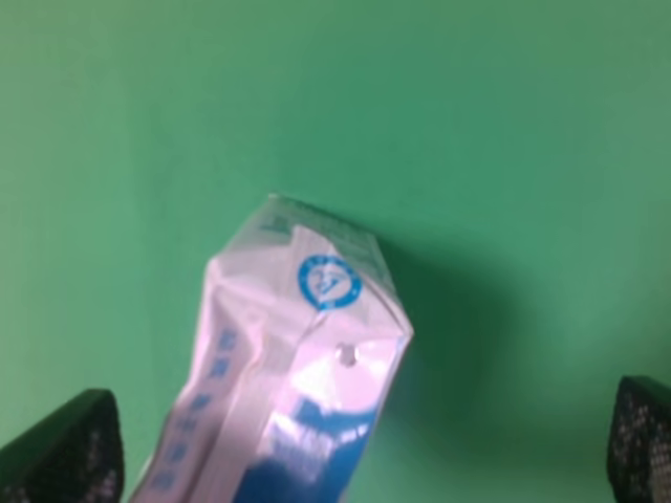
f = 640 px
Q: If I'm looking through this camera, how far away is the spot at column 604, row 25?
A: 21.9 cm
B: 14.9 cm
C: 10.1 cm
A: A: 21.9 cm
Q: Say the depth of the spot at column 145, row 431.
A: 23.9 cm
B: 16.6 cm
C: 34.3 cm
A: A: 23.9 cm
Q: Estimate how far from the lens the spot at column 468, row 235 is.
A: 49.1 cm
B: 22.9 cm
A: B: 22.9 cm
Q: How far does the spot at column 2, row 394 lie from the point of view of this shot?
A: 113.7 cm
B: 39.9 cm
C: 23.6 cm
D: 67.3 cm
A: C: 23.6 cm
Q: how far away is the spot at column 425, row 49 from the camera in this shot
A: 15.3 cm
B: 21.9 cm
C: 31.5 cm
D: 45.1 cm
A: B: 21.9 cm
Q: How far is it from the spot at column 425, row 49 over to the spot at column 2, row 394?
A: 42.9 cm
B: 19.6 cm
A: B: 19.6 cm
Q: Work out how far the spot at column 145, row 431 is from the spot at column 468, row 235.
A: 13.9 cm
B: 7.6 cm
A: A: 13.9 cm
